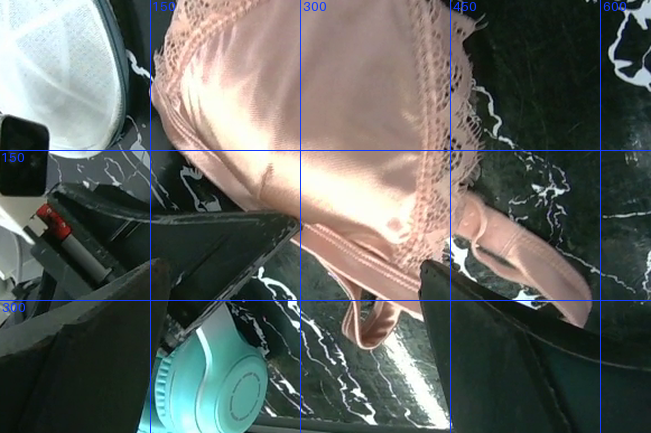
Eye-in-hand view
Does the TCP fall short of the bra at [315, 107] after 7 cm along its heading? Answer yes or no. No.
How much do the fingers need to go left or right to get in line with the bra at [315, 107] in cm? Roughly 0.9 cm right for the bra at [315, 107].
